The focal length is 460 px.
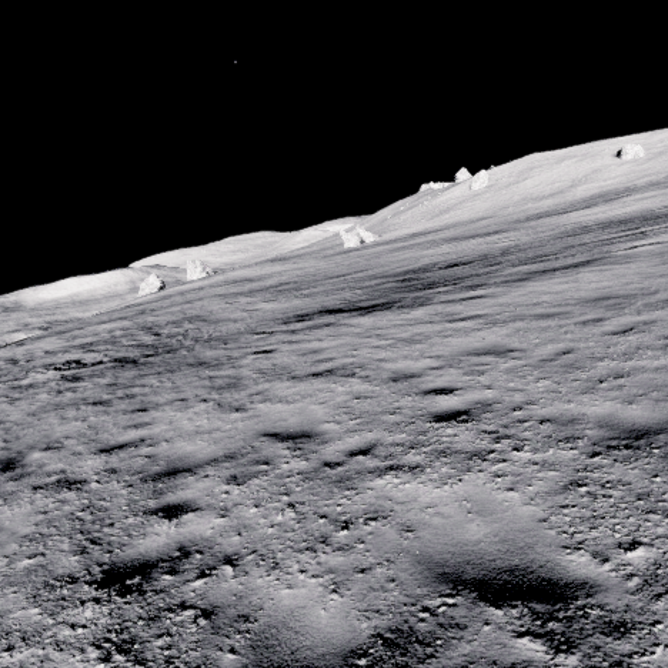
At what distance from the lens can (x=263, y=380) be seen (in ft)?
33.7

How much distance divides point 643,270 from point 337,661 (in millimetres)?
13354

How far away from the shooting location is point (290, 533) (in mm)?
4405

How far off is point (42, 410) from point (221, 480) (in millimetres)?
8750

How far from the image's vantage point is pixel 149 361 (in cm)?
1615

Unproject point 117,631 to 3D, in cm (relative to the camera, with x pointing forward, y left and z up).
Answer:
(366, 170, -236)

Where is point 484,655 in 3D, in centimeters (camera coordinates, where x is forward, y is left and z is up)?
(267, -93, -197)

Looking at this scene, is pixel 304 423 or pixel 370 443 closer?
pixel 370 443

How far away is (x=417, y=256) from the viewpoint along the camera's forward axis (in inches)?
1433

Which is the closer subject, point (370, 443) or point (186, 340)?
point (370, 443)

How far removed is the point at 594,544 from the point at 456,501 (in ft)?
4.09

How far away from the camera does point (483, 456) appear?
4.91 metres

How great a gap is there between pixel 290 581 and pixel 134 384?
1051 cm

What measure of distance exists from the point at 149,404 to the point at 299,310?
11055mm

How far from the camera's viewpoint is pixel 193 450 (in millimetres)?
7135

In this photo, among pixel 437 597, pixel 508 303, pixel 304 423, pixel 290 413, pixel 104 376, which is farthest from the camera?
pixel 104 376

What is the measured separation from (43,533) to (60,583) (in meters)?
1.36

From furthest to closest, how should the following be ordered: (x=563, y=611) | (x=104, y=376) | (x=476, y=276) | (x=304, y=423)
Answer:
(x=476, y=276), (x=104, y=376), (x=304, y=423), (x=563, y=611)

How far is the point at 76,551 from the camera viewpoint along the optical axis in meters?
5.00

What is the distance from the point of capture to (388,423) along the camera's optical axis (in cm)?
639

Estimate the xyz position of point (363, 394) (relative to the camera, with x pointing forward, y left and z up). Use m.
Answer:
(7.81, -0.53, -1.06)

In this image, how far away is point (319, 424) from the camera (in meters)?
6.96

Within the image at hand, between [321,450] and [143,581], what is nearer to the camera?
[143,581]
